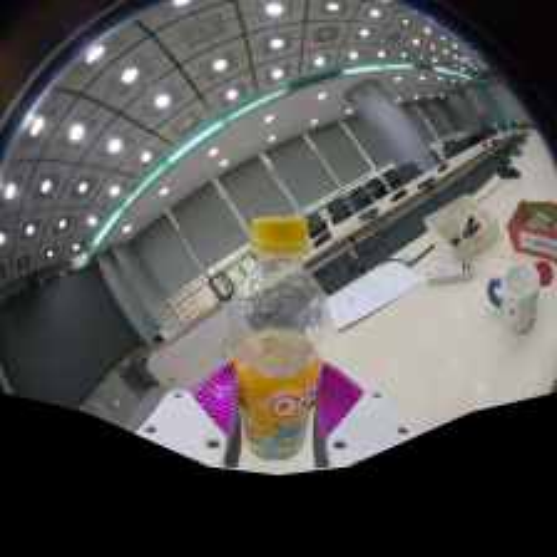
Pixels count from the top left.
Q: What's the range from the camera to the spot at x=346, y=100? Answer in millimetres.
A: Around 3462 mm.
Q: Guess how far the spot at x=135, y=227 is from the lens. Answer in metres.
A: Roughly 4.128 m from the viewpoint.
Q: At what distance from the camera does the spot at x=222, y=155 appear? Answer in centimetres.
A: 383.7 cm or so.
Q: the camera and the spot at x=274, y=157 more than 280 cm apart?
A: yes
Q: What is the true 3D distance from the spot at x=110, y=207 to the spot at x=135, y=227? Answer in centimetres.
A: Best guess: 159.6 cm.
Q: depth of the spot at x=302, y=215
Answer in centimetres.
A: 529.0 cm.
